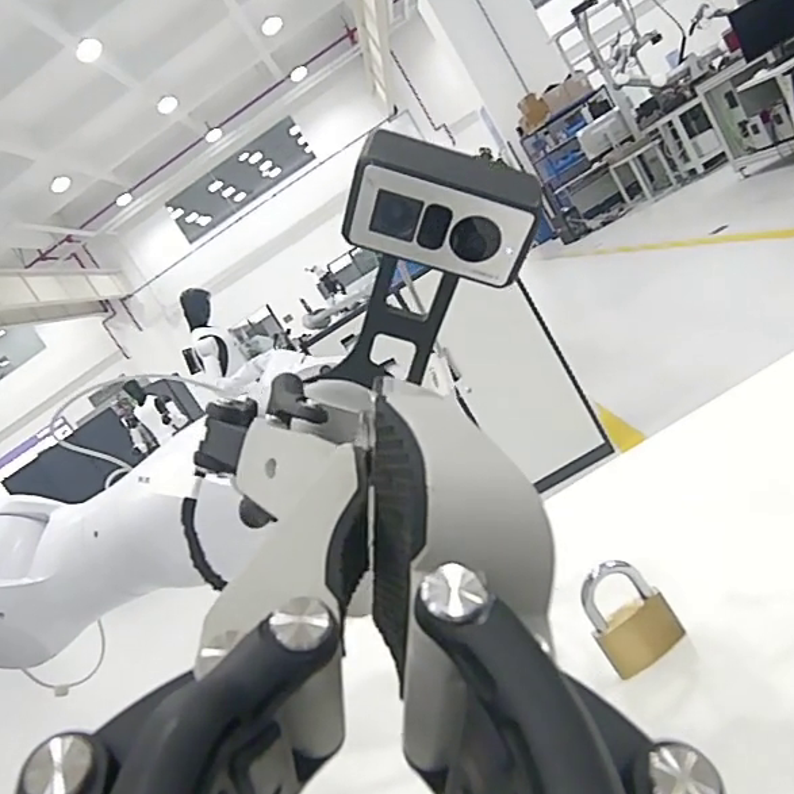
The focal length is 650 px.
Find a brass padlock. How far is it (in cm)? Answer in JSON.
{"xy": [639, 635], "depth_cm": 36.0}
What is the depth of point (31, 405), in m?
6.327
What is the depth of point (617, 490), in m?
0.556
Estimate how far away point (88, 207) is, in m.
6.812
